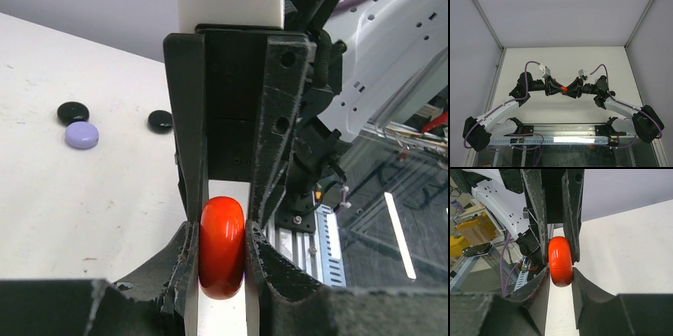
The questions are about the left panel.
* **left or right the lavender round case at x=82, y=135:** Left.
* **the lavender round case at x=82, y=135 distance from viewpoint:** 0.477 m.
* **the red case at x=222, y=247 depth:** 0.128 m.
